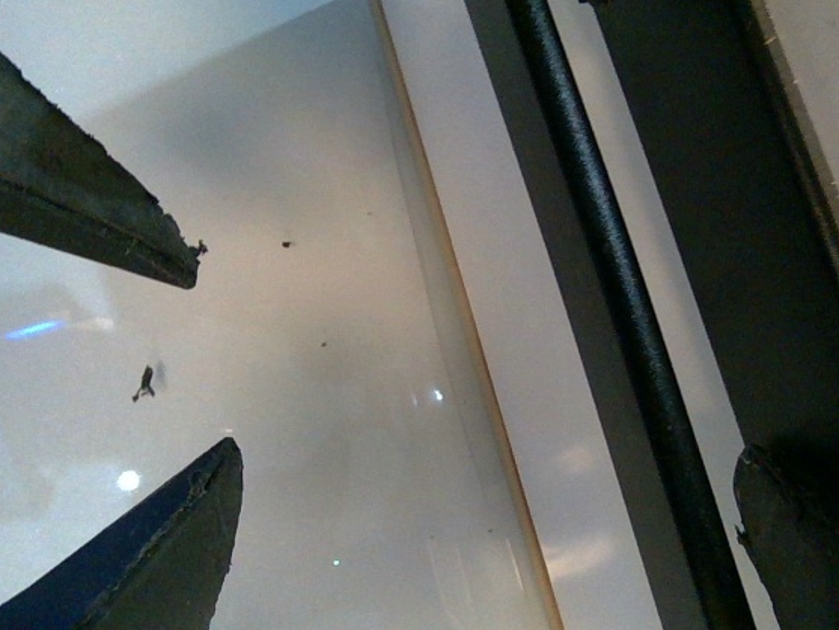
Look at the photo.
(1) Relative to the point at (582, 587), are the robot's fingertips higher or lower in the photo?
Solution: higher
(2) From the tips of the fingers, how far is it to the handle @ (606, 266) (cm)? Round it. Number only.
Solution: 4
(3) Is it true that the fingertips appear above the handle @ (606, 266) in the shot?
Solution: no
